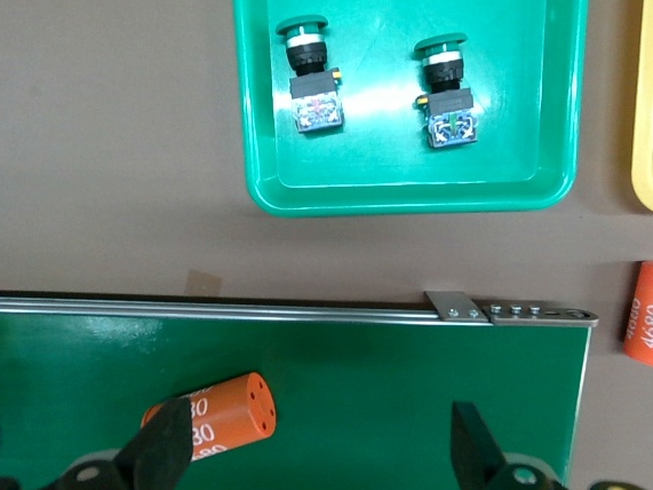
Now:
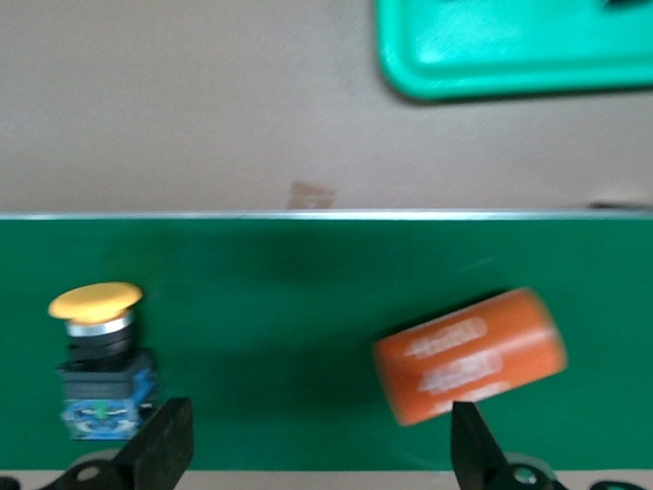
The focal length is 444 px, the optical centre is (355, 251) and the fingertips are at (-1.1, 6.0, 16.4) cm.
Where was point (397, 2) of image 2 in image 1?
[257, 151]
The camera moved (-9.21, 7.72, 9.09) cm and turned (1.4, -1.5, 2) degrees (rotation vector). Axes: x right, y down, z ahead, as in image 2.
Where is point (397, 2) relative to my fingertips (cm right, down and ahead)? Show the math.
Match in image 1: (257, 151)
Lens distortion: small
With the camera's turn undone = (257, 151) rotated by (-1.4, 1.5, -2) degrees = (266, 166)
Parallax in y = 166 - 2 = 164 px
Pixels from centre = 166 - 251 = -85 px
Depth = (focal length * move down - pixels from centre * move ahead) / parallax = (444 * 7.72 - (-85) * 9.09) / 164 = (3427.68 - (-772.65)) / 164 = 4200.33 / 164 = 25.6 cm
Right of the camera ~ 2.5 cm
Down from the camera ~ -14.5 cm
From the fingertips = (right, down, depth) - fingertips = (2.5, -14.5, 25.6) - (-1.1, 6.0, 16.4) = (3.6, -20.5, 9.2) cm
Would closing now pinch that exact spot? no
